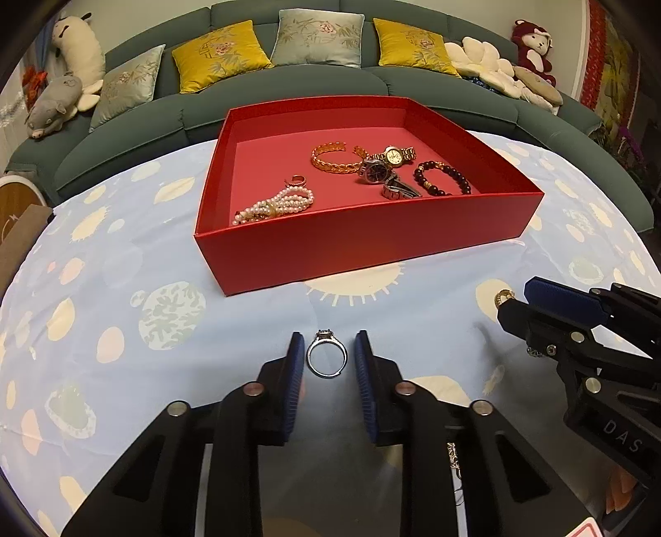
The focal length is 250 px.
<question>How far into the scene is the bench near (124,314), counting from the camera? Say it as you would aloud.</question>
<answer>Five inches</answer>
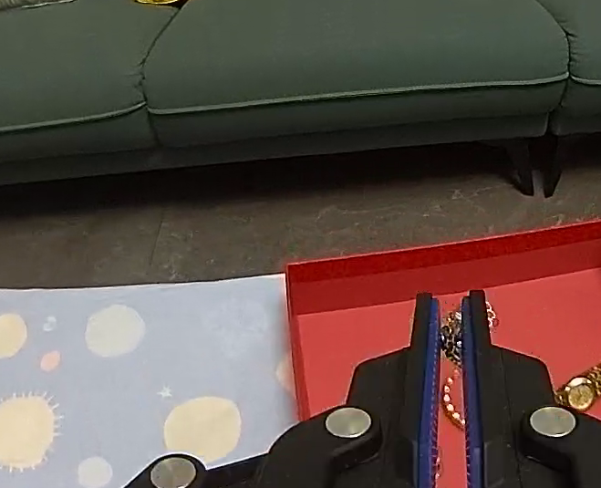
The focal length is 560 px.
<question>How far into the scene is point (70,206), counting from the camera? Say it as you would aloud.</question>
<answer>Forty-eight inches</answer>
